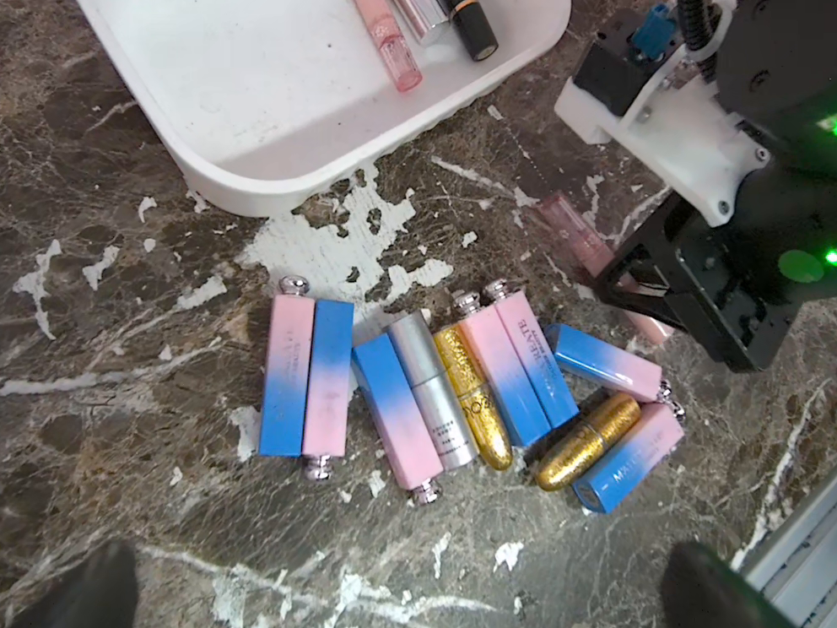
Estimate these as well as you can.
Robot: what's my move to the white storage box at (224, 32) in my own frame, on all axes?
left by 9.9 centimetres, up by 4.5 centimetres, forward by 27.7 centimetres
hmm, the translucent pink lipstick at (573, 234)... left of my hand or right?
right
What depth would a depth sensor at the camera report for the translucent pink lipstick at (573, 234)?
36.2 centimetres
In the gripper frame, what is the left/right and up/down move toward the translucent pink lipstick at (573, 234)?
right by 11.1 centimetres, down by 6.8 centimetres
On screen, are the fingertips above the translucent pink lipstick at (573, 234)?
no
